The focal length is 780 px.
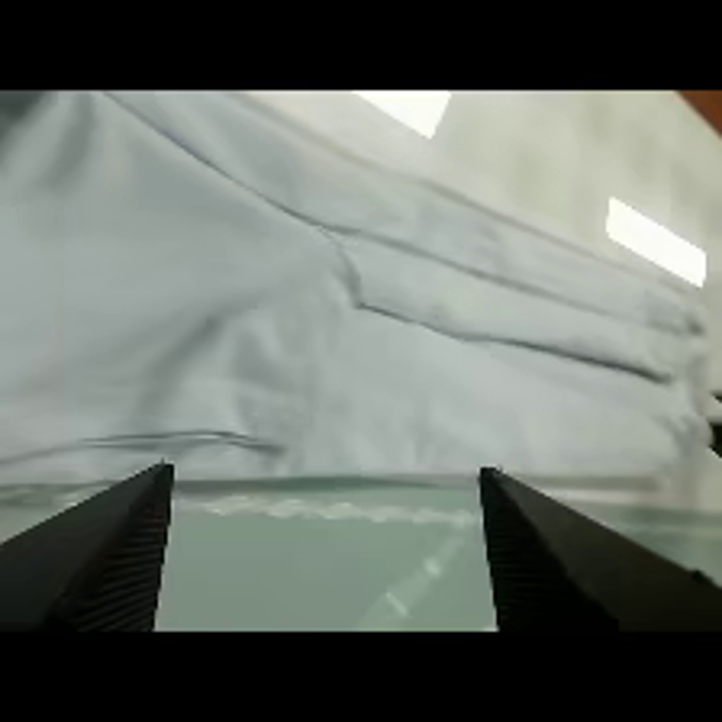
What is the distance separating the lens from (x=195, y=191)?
0.34m

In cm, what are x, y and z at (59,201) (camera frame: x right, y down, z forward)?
(-10.6, -6.6, 29.7)

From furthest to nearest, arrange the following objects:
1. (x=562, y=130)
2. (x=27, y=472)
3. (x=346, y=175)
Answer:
(x=562, y=130), (x=346, y=175), (x=27, y=472)

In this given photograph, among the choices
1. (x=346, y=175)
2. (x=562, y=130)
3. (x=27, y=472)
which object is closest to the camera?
(x=27, y=472)

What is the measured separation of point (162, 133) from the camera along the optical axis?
1.075ft

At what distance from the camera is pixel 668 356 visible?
64.7 cm

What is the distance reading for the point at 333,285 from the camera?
0.39m

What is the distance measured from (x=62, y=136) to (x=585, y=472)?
0.42 m

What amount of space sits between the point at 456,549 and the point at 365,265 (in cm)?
17.6

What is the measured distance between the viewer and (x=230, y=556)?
34.7 cm

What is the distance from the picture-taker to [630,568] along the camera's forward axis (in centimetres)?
8.4

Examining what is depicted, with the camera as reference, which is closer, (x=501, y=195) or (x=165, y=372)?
(x=165, y=372)

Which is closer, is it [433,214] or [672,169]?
[433,214]

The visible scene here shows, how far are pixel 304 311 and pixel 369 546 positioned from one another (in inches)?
5.07

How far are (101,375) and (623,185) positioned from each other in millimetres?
454

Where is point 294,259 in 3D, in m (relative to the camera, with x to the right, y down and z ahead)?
(-0.020, -0.055, 0.375)

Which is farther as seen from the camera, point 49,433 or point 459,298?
point 459,298

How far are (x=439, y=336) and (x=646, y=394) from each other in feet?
0.84

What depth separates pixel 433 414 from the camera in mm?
444

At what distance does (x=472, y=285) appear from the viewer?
469mm

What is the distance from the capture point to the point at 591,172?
1.855ft

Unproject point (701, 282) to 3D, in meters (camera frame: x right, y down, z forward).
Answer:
(0.326, -0.082, 0.693)

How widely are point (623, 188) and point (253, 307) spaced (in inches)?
14.64
